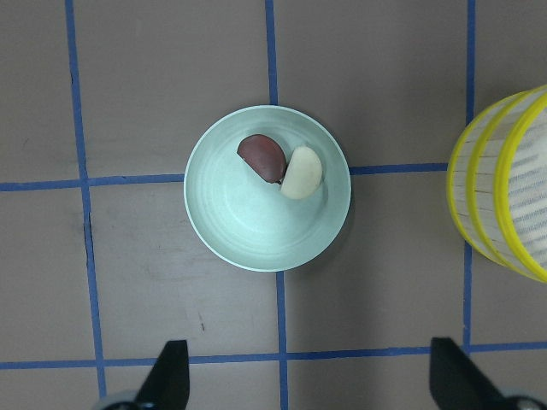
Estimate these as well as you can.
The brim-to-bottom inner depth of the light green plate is 2.4 cm.
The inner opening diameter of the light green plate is 19.0 cm.
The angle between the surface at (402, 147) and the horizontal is 0°.
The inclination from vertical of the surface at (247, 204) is 89°.
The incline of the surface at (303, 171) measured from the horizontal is 7°.
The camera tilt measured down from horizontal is 84°.
